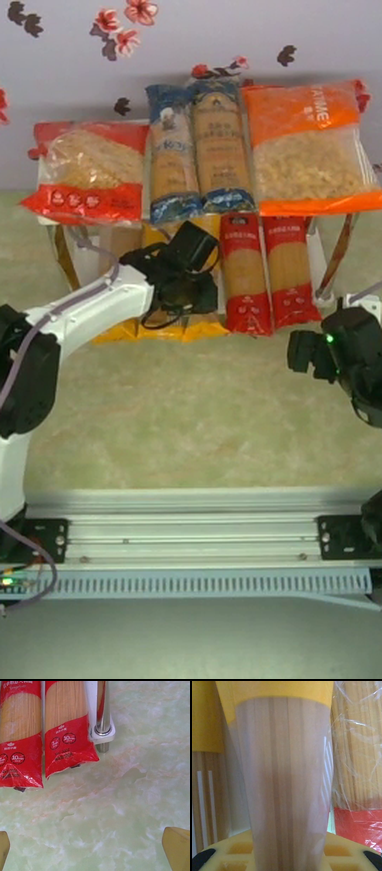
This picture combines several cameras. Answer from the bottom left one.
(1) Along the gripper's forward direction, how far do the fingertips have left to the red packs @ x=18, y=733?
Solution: 0.190 m.
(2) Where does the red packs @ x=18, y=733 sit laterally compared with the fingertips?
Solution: 0.107 m to the left.
